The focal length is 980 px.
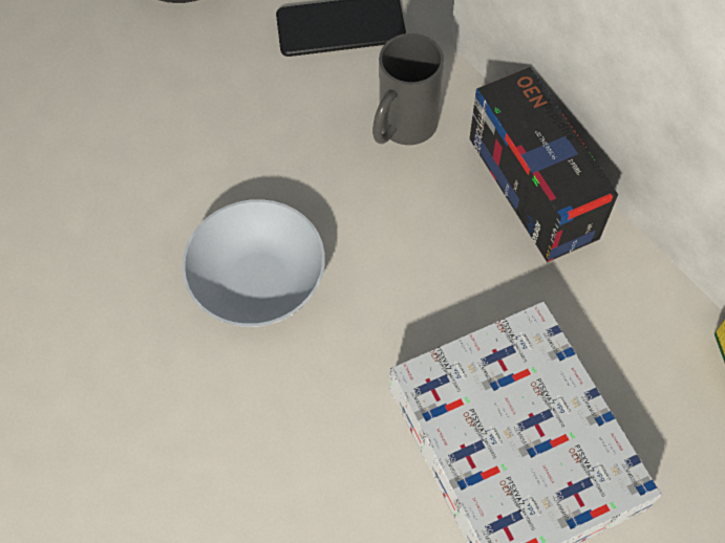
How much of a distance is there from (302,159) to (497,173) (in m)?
0.214

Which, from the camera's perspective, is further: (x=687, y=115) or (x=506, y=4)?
(x=506, y=4)

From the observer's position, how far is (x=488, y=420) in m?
0.882

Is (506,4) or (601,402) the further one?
(506,4)

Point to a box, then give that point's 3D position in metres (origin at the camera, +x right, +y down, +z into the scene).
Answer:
(540, 165), at (0.175, -0.104, 0.966)

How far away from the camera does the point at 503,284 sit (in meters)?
1.009

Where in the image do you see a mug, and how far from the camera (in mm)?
(406, 99), 1015 mm

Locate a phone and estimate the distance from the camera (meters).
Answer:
[339,24], 1.159 meters

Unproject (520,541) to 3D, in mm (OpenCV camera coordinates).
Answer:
(135, 230, 833)

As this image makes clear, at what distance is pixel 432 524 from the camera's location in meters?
0.899

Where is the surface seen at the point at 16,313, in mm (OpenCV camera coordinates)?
(-358, 44, 1004)

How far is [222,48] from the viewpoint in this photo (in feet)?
3.796

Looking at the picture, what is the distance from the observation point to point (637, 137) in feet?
3.102

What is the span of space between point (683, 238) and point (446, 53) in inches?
13.99

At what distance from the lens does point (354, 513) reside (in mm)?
905

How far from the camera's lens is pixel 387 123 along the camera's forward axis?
3.511 feet

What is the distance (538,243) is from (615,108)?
0.519ft

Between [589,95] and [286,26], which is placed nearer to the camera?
[589,95]

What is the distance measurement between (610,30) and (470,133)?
0.228m

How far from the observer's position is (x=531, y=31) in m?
0.995
